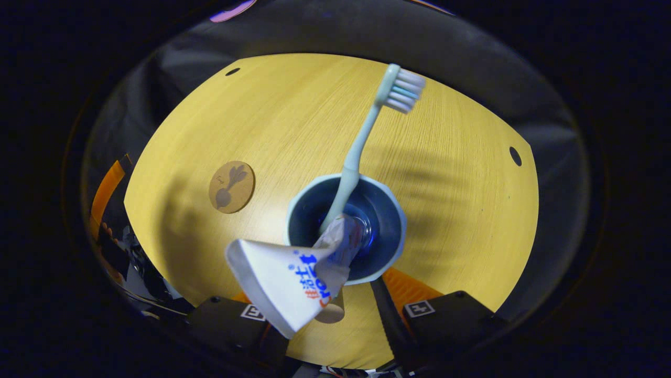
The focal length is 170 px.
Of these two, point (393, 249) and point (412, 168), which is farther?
point (412, 168)

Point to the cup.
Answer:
(383,234)

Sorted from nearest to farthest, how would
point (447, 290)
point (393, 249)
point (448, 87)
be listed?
point (393, 249) < point (447, 290) < point (448, 87)

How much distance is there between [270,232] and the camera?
20.1cm

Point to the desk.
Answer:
(262, 121)

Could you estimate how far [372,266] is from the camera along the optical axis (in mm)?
104

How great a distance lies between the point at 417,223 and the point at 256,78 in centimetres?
47.9

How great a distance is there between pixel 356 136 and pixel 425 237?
0.601ft

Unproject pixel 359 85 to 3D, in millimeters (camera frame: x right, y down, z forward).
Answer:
(46, -234, 259)

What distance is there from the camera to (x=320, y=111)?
0.24m

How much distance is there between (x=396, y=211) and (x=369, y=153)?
5.52 inches

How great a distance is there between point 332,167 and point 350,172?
0.410ft

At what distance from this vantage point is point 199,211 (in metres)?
0.21

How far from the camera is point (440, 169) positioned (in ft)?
0.69

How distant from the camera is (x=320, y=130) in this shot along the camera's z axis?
9.20 inches

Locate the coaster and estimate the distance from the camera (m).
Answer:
[231,186], 0.215 m

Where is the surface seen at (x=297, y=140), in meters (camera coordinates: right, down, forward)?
(-0.055, -0.087, 0.231)

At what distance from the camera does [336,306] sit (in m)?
0.09

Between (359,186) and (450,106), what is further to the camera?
(450,106)

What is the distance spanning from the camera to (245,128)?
0.793ft
